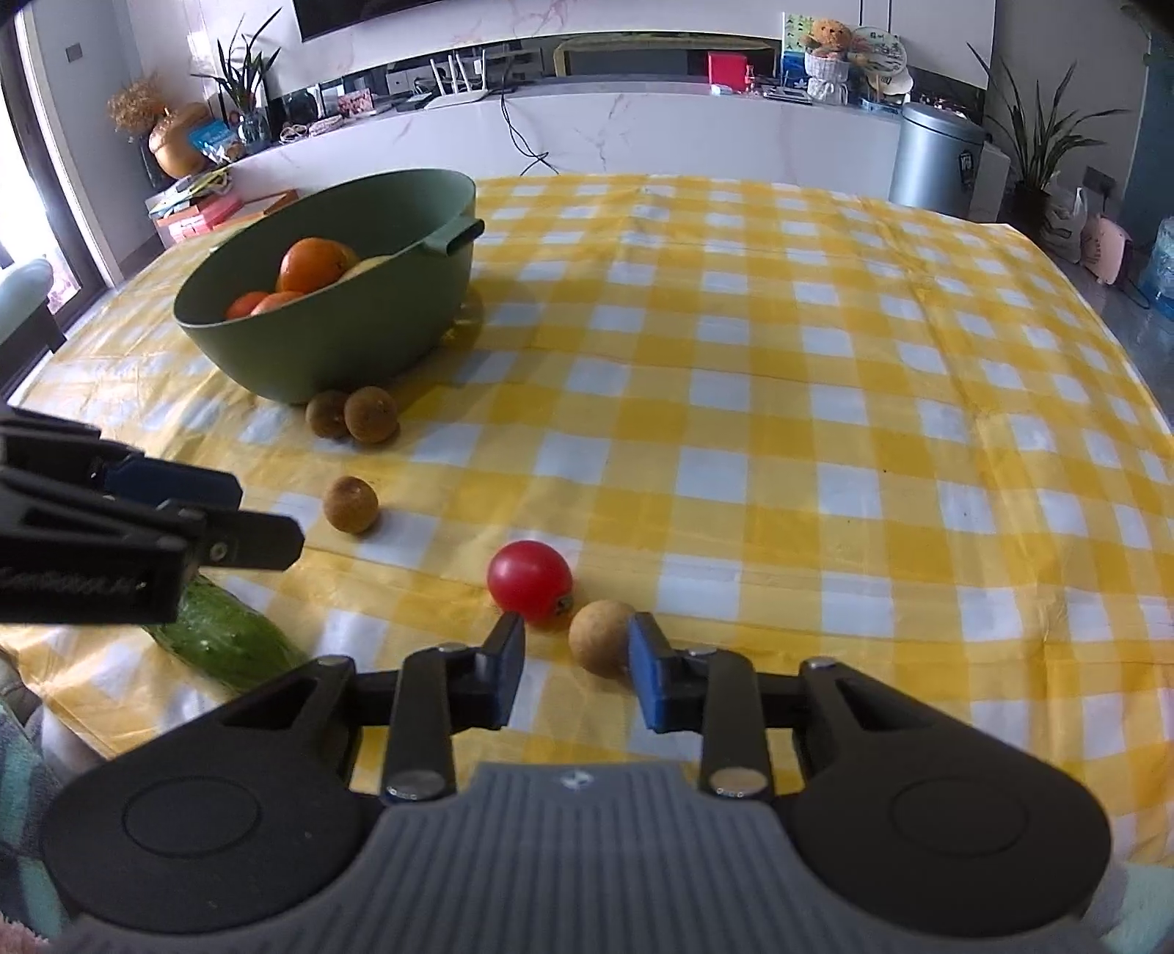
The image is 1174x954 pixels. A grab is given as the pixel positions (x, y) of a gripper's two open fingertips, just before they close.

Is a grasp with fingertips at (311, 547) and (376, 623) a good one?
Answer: No

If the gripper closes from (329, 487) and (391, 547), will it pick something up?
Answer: Yes

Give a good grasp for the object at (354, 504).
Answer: [[314, 545], [398, 488]]

